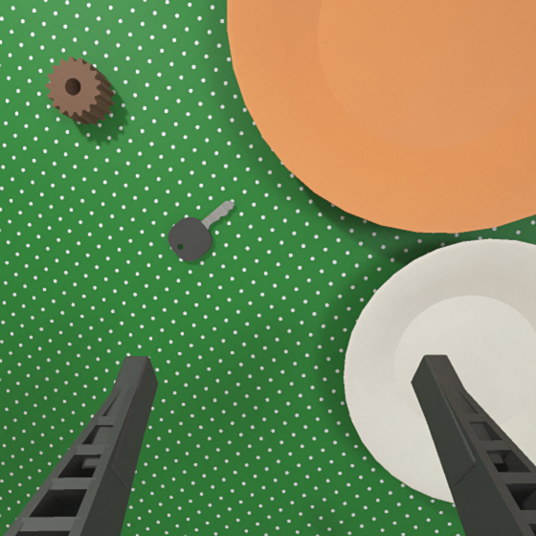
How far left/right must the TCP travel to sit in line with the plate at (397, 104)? 7.1 centimeters right.
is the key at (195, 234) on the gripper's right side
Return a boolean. False
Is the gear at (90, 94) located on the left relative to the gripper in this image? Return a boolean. True
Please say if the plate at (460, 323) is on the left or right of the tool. Right.
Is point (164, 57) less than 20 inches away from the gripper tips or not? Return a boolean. True
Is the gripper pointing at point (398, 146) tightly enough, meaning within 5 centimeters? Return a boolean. False
